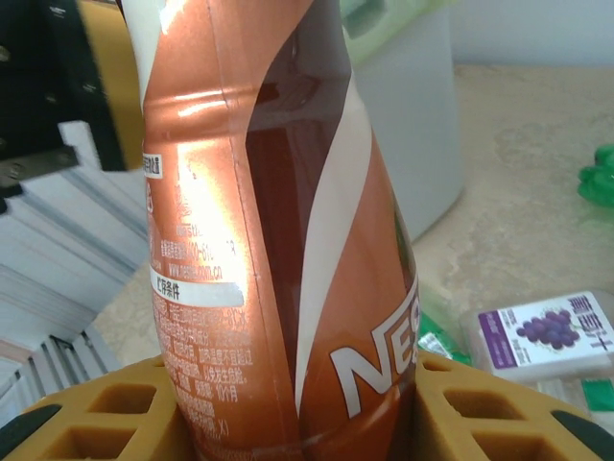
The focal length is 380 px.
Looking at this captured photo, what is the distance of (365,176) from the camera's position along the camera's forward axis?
61 millimetres

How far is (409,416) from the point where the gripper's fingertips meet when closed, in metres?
0.029

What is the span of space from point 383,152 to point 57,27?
0.254m

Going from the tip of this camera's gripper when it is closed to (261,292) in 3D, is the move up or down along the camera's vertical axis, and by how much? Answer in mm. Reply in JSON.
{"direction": "up", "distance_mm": 25}

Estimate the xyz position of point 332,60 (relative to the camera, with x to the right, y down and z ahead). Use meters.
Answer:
(0.004, -0.025, 0.057)

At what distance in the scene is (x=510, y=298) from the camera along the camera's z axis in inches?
15.04

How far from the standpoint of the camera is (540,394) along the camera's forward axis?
2.66 inches

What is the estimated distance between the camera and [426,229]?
0.448m

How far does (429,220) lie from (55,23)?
39.2 cm

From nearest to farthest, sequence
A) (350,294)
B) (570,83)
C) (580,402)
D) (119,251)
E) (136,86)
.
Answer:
(350,294) → (136,86) → (580,402) → (570,83) → (119,251)

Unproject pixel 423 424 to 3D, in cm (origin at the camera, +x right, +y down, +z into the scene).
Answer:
(2.0, 3.4, 6.5)

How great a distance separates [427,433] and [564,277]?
0.389m

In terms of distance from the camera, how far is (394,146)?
33.6cm

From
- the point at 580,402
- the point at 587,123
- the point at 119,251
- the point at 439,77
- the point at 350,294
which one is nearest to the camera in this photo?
the point at 350,294

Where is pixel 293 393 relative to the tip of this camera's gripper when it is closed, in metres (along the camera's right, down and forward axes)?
(-0.002, -0.010, -0.039)

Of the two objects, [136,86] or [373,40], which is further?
[373,40]

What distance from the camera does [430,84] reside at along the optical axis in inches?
12.82

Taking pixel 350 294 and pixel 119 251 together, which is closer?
pixel 350 294

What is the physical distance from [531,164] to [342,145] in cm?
49.1

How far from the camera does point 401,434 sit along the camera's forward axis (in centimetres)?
6.8

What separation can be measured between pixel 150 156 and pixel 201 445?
0.156 feet

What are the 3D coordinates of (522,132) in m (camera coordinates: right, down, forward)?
(0.286, -0.126, 0.493)

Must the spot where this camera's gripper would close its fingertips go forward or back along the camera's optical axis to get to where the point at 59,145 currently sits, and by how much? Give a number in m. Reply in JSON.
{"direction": "forward", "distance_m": 0.053}

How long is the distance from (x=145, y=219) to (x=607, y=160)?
0.722 m

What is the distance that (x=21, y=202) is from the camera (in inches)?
23.57

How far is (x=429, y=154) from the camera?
0.373 m

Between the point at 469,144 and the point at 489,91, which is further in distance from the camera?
the point at 489,91
